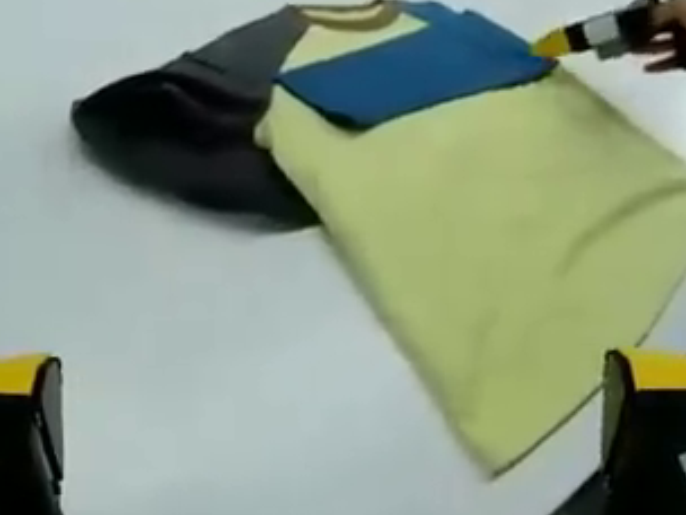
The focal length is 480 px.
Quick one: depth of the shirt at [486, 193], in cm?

About 31.3 centimetres

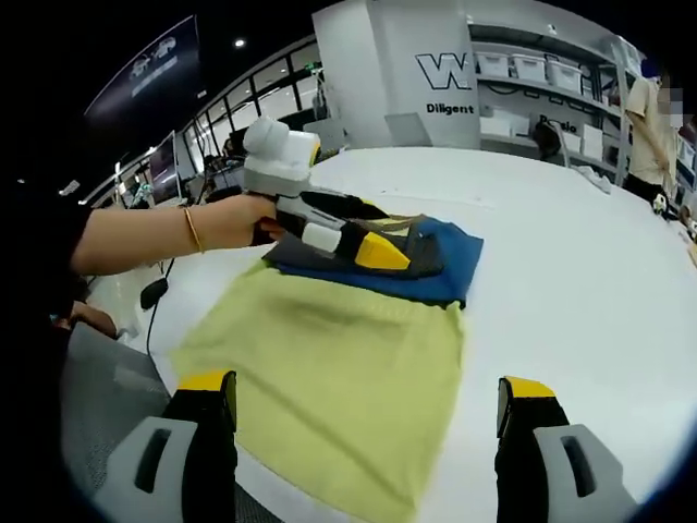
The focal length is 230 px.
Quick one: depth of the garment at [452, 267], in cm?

About 28.6 centimetres

